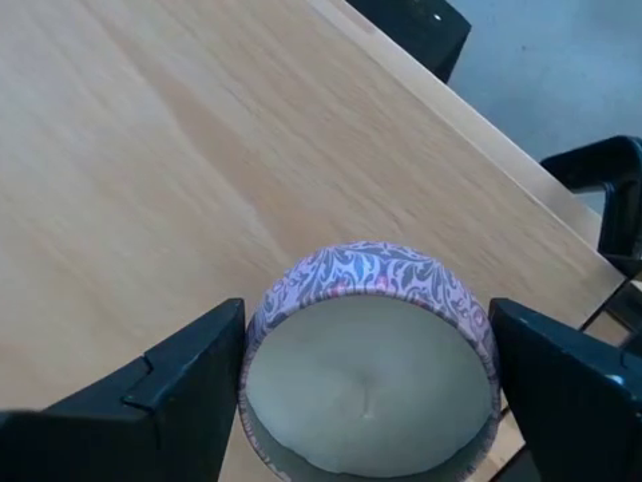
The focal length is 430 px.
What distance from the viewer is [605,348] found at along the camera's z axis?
0.075m

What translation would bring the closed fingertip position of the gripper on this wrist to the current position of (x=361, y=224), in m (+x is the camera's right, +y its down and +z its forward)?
(-0.001, -0.024, 0.032)

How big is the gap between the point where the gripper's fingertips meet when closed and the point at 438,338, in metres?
0.022

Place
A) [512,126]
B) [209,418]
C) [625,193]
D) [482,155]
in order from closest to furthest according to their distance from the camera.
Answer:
[209,418], [482,155], [625,193], [512,126]

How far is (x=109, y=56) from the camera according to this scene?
14.6 cm

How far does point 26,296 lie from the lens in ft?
0.500

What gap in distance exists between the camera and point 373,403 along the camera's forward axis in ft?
0.316

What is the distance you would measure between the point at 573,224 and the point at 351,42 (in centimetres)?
21.2

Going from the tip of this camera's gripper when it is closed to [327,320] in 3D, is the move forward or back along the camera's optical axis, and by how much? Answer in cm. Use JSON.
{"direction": "back", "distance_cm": 1.7}

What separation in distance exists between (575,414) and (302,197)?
96mm

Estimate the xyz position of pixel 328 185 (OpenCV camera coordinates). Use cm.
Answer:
(0.3, -1.8, 14.2)

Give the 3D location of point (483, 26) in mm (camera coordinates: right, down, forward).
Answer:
(421, -556, 1102)

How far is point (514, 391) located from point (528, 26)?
4.132 ft

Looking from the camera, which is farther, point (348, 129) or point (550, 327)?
point (348, 129)

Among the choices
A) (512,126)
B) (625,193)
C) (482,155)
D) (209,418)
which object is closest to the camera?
(209,418)

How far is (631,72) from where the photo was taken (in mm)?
1072

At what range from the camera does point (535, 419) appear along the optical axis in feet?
0.277

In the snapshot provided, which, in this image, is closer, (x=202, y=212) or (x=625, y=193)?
(x=202, y=212)

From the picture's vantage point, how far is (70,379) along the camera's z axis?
152 mm

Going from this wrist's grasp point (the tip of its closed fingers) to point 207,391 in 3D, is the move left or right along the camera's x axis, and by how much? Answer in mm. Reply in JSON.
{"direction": "left", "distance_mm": 35}

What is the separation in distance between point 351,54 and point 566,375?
11.1 centimetres

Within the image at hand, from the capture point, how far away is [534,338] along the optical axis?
0.275 ft

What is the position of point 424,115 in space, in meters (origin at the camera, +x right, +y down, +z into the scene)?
(0.033, -0.040, 0.138)

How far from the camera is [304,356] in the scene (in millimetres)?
95

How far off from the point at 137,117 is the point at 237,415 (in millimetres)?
106

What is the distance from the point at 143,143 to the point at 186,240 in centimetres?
3.5

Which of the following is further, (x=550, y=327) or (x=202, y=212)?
(x=202, y=212)
